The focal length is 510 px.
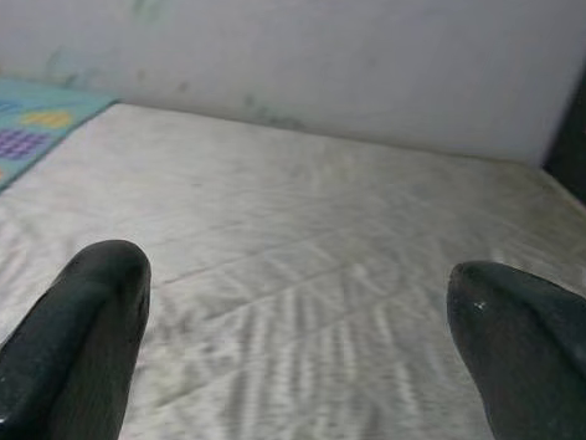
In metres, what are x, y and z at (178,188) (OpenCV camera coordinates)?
(-0.226, -0.062, 0.988)

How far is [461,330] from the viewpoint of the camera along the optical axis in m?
0.098

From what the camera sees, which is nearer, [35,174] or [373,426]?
[373,426]

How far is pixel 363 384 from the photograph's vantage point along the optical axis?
2.017 feet

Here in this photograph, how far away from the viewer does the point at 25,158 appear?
38.91 inches

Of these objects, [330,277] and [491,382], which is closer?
[491,382]

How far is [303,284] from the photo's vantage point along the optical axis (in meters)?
0.781

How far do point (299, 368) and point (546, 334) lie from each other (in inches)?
22.62

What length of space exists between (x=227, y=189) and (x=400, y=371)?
20.63 inches

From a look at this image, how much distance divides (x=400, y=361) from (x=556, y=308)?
0.623 metres

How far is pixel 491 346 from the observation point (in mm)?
87

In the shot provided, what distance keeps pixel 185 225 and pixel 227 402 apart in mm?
388

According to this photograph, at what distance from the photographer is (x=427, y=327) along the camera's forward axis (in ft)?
2.423

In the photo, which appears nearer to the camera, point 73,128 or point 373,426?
point 373,426

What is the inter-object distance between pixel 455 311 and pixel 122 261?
0.064m

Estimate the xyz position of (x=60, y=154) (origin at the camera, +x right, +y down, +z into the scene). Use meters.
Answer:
(-0.487, -0.137, 1.038)

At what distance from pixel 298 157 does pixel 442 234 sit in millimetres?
410

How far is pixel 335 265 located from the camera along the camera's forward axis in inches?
33.21

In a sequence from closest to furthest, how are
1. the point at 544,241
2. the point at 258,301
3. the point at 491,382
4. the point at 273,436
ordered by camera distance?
1. the point at 491,382
2. the point at 273,436
3. the point at 258,301
4. the point at 544,241

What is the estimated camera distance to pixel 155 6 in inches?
51.28

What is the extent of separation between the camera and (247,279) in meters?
0.766

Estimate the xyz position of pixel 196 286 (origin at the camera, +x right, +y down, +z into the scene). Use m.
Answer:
(-0.141, 0.097, 0.729)

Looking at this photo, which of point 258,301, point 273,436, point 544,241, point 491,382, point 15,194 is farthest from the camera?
point 544,241
